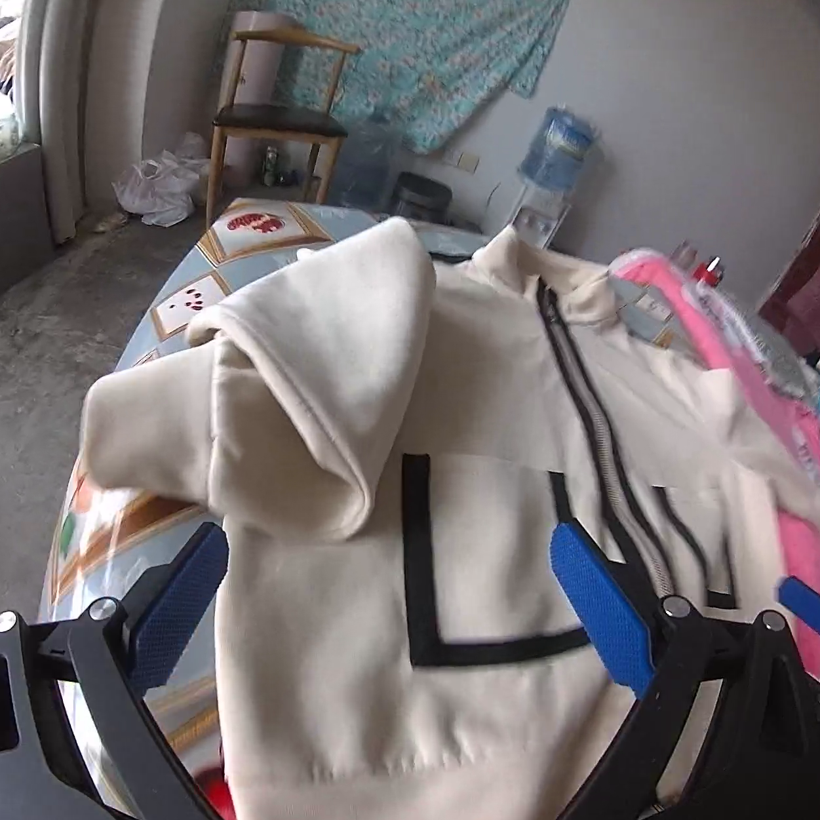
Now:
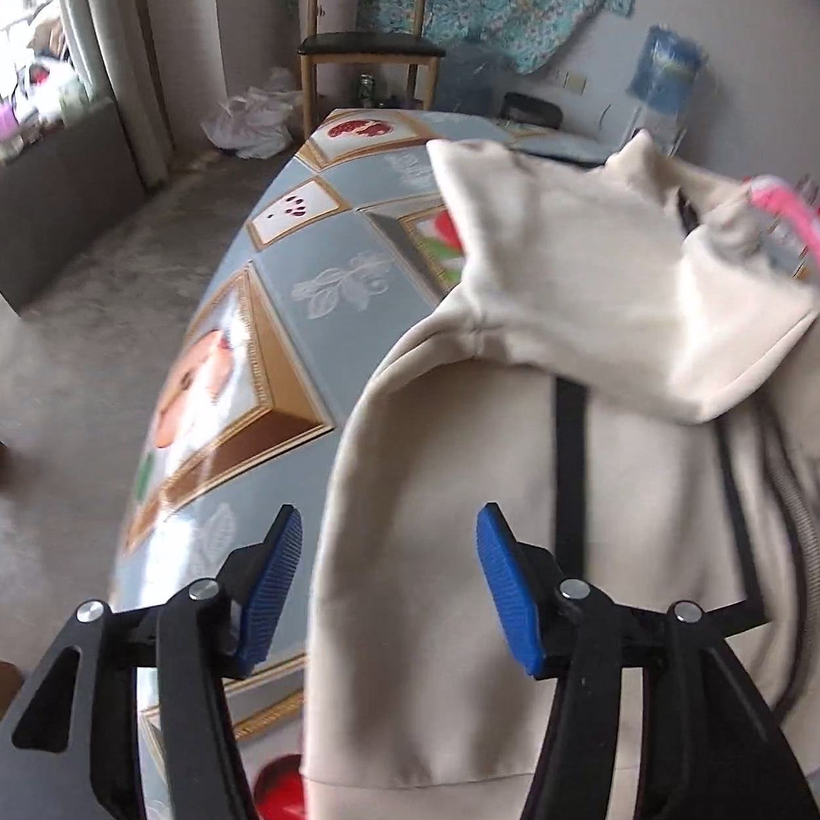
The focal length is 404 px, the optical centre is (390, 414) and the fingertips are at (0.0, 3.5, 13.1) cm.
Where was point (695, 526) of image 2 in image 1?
[535, 564]
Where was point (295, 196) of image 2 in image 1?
[194, 290]
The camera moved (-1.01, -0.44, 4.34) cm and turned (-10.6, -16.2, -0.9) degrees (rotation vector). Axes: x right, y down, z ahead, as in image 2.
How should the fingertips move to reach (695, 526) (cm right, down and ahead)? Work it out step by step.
Same point in image 1: (535, 564)
Lens distortion: too large to triangulate
Estimated depth ≈ 14.1 cm
Right of the camera ≈ 14.0 cm
Down from the camera ≈ 5.1 cm
From the fingertips = (right, down, depth) − fingertips = (14.0, 5.1, 14.1) − (0.0, 3.5, 13.1) = (14.0, 1.6, 1.0) cm
Is that point where the fingertips would close? no
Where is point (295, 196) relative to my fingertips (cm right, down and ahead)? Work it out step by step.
Same point in image 1: (194, 290)
Lens distortion: too large to triangulate
Estimated depth ≈ 26.2 cm
Right of the camera ≈ -7.1 cm
Down from the camera ≈ -16.1 cm
From the fingertips = (right, down, depth) − fingertips = (-7.1, -16.1, 26.2) − (0.0, 3.5, 13.1) = (-7.1, -19.6, 13.1) cm
Is that point where the fingertips would close? no
